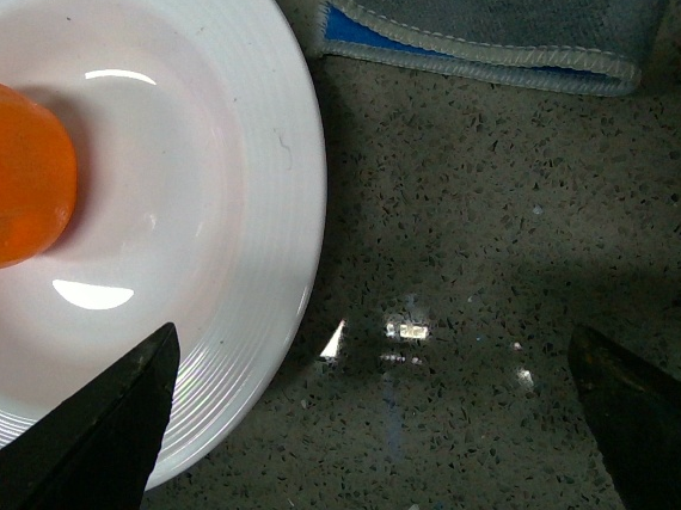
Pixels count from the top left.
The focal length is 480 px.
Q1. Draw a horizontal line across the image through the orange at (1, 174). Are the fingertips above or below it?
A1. below

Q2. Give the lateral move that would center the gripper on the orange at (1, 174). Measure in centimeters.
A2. 11.8 cm left

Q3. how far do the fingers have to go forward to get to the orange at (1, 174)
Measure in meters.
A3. 0.072 m

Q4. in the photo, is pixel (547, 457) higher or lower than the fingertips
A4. lower

